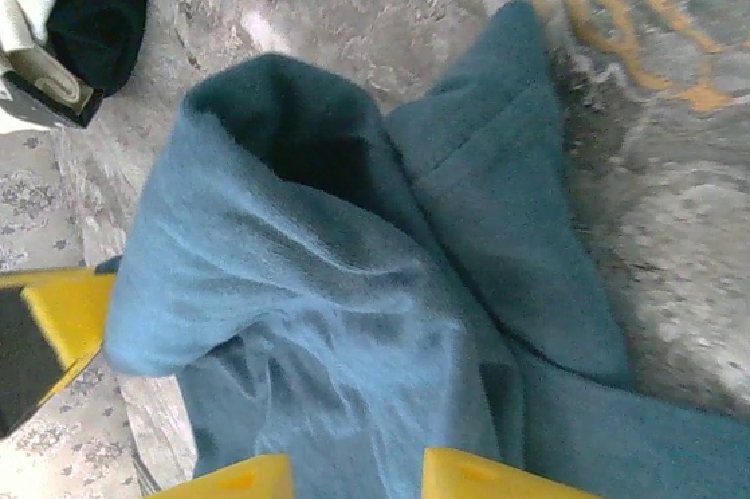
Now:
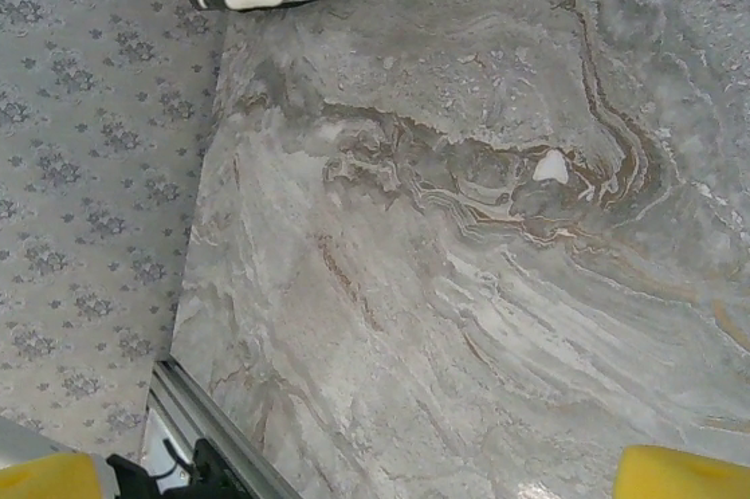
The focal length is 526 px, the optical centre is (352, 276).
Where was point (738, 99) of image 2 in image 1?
out of view
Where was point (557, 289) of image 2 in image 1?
out of view
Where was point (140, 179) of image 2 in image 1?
hidden
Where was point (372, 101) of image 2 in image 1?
hidden
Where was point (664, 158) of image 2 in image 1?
out of view
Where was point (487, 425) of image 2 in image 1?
out of view
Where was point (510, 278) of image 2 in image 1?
out of view
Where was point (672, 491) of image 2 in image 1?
on the gripper
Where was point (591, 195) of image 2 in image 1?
out of view
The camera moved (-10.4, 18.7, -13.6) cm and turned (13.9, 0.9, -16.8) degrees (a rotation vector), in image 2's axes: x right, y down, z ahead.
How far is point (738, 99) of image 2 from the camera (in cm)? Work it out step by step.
Match in image 1: out of view, so can't triangulate
Depth ≈ 21.6 cm
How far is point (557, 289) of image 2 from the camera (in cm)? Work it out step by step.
Match in image 1: out of view, so can't triangulate
Depth ≈ 27.4 cm
